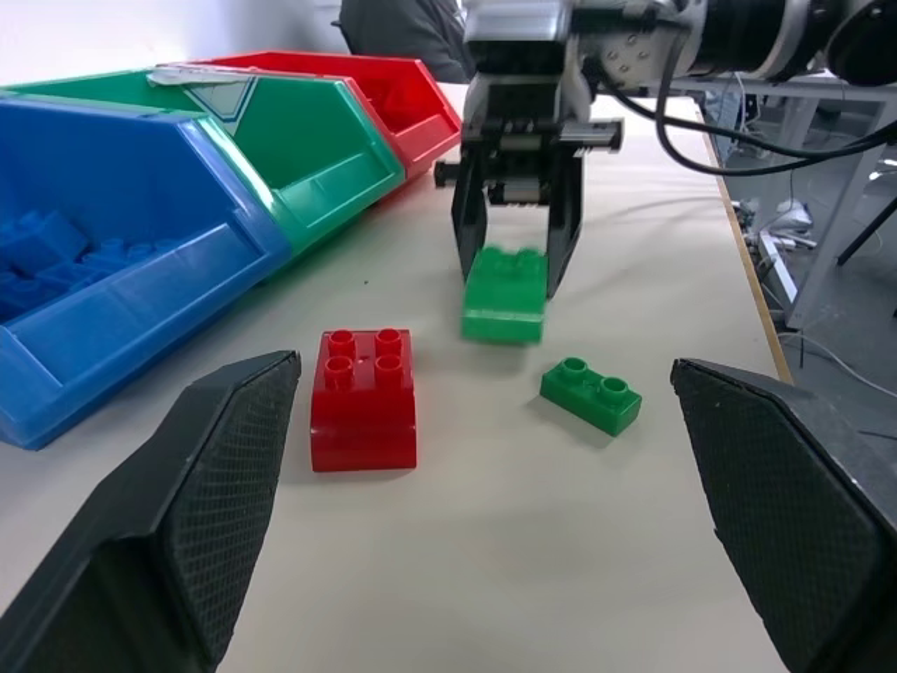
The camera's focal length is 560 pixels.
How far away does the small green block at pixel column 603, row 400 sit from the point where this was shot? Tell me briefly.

Depth: 7.4in.

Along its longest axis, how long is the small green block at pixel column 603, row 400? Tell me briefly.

That's around 1.3in.

